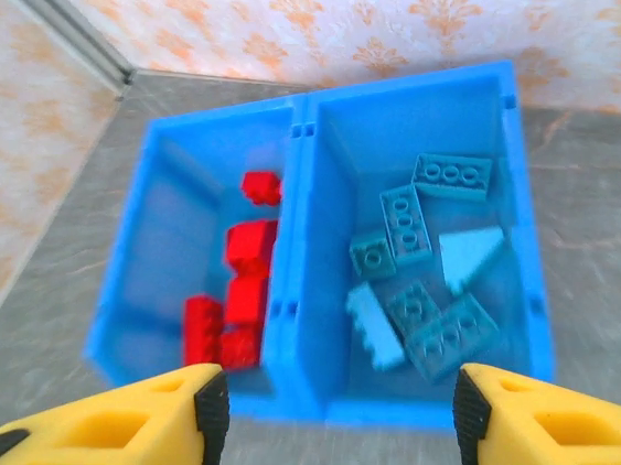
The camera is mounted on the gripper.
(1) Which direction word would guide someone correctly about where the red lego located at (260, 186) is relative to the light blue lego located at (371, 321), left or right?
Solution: Left
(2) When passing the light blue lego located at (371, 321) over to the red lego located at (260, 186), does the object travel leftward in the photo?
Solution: Yes
